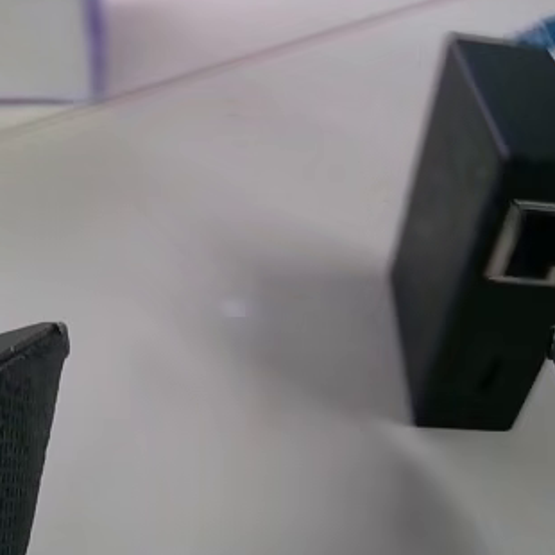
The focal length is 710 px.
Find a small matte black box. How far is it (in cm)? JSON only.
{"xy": [521, 181], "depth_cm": 10.3}
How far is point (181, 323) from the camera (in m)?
0.156
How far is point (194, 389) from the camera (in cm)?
14.3
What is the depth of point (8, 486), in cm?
7.7
